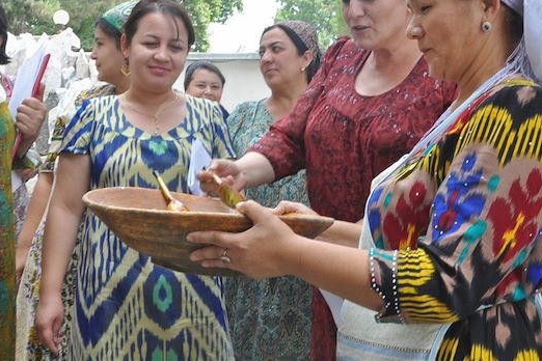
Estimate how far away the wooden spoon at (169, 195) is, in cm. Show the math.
Edges: (153, 171), (187, 210)
Actual size across the line of sight: about 14.0 cm
Size in the image = sqrt((187 - 153)^2 + (210 - 171)^2) = 52 px
Focal length: about 830 px
Distance = focal length * actual size / size in the image = 830 * 14.0 / 52 = 223.5 cm
